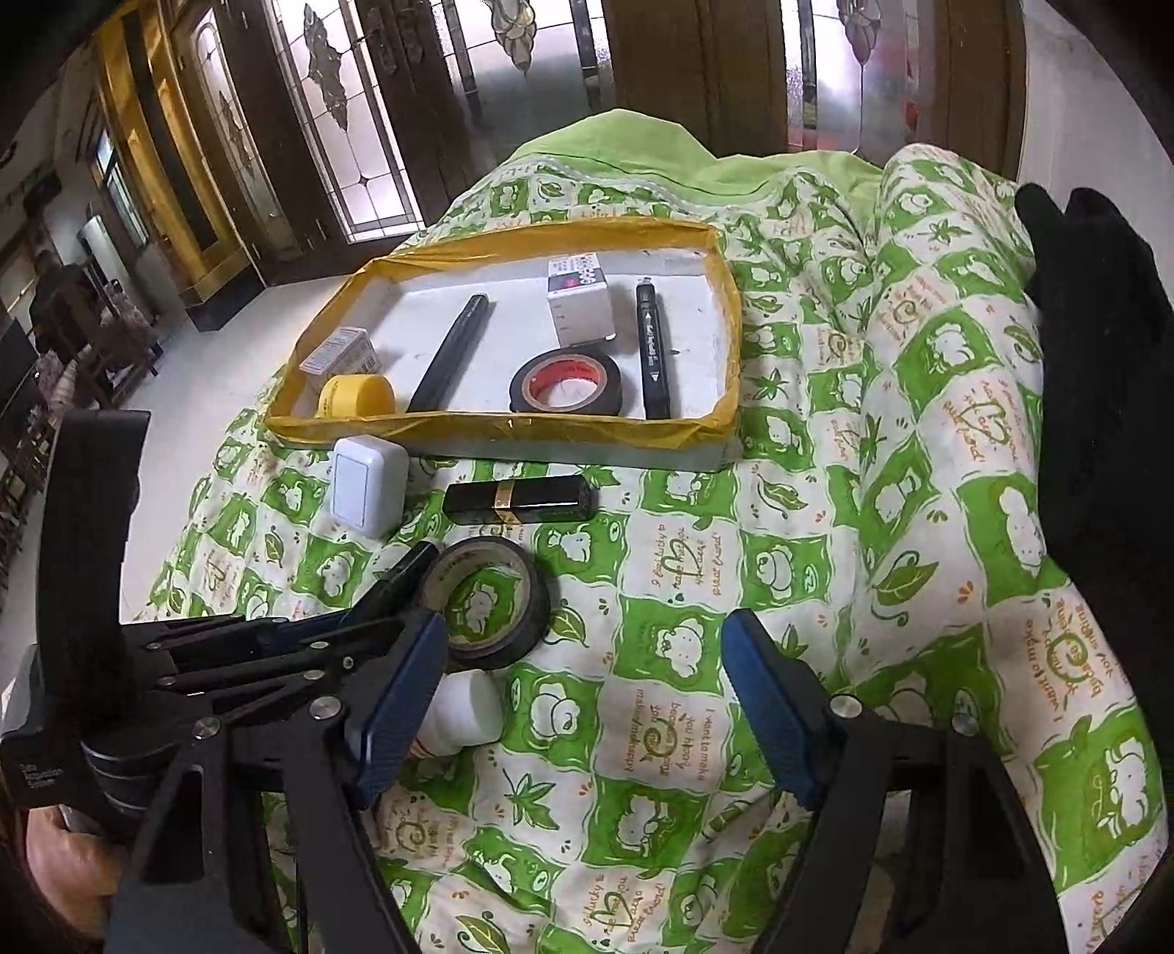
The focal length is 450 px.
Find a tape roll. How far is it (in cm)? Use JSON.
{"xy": [548, 369], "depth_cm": 25.4}
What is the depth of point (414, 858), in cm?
13.1
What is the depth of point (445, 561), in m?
0.198
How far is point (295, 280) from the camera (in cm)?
190.2
